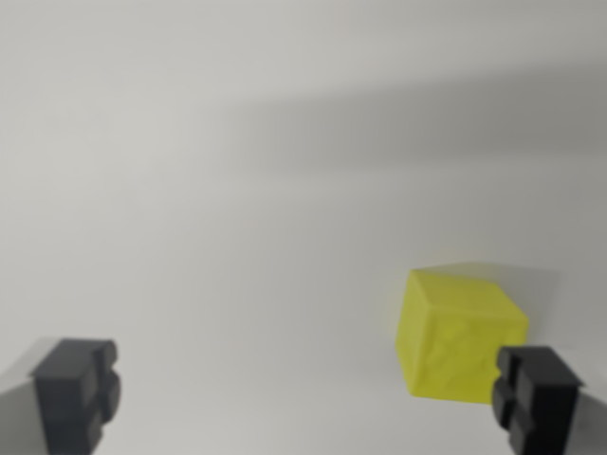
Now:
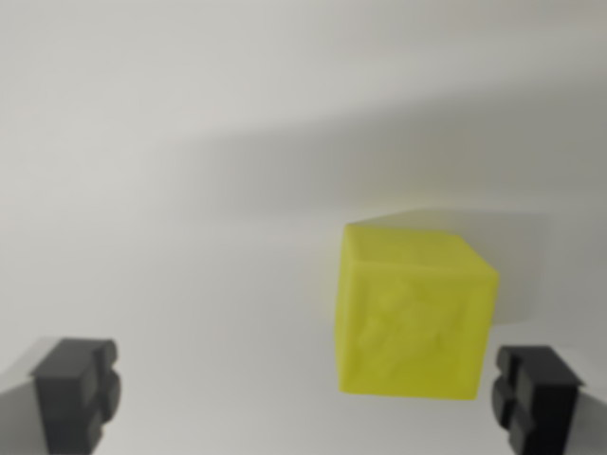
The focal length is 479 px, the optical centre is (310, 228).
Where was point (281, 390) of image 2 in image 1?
[349, 391]
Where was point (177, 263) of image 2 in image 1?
[282, 291]
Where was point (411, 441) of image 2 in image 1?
[445, 435]
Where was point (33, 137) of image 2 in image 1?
[188, 196]
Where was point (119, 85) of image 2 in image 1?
[257, 164]
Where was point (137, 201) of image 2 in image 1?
[258, 245]
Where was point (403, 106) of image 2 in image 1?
[461, 189]
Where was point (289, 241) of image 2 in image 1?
[367, 280]
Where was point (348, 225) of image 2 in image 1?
[413, 271]
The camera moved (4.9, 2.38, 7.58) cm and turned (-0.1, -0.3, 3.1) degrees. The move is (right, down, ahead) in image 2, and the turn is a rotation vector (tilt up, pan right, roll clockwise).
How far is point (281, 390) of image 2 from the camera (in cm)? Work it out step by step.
Same point in image 1: (349, 391)
Lens distortion: small
Without the rotation = (349, 391) rotated by (0.1, 0.3, -3.1) degrees = (360, 388)
Disparity in x = 360 - 281 = 79 px
Pixels from centre = 360 - 310 = 50 px
Depth = (focal length * move right - pixels from centre * move ahead) / disparity = (479 * 4.9 - 50 * 7.58) / 79 = (2347.1 - 379) / 79 = 1968.1 / 79 = 24.9 cm
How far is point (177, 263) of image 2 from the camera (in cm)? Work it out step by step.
Same point in image 1: (282, 291)
Lens distortion: small
Without the rotation = (282, 291) rotated by (0.1, 0.3, -3.1) degrees = (288, 291)
Disparity in x = 288 - 177 = 111 px
Pixels from centre = 288 - 310 = -22 px
Depth = (focal length * move right - pixels from centre * move ahead) / disparity = (479 * 4.9 - (-22) * 7.58) / 111 = (2347.1 - (-166.76)) / 111 = 2513.86 / 111 = 22.6 cm
